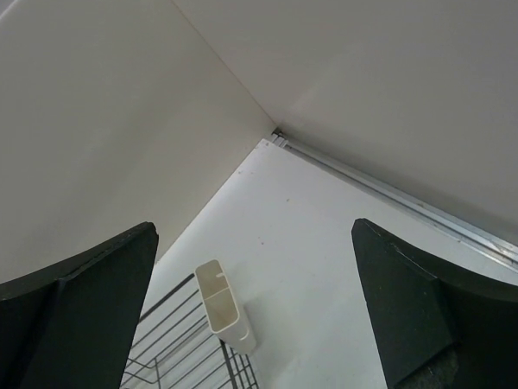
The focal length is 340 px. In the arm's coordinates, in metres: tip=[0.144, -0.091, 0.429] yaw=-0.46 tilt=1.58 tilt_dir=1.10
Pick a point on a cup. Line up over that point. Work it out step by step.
Cup: at (225, 315)
Spot straight below the gripper: (454, 383)
Gap right in the picture ≈ -0.273 m
Gap up in the picture ≈ 0.105 m
Picture right, in the arm's axes = (cos(yaw), sin(yaw)) = (cos(-0.46), sin(-0.46)) = (0.896, -0.444)
Picture up, in the arm's axes = (-sin(yaw), cos(yaw)) = (0.444, 0.896)
Move = gap right × picture right + gap up × picture up = -0.273 × (0.896, -0.444) + 0.105 × (0.444, 0.896) = (-0.198, 0.215) m
Goal = tip + move = (0.144, -0.091) + (-0.198, 0.215) = (-0.054, 0.124) m
Length of the move = √((-0.198)² + 0.215²) = 0.292 m
Lined up already (within 0.02 m)? 0.292 ≥ 0.02, so no
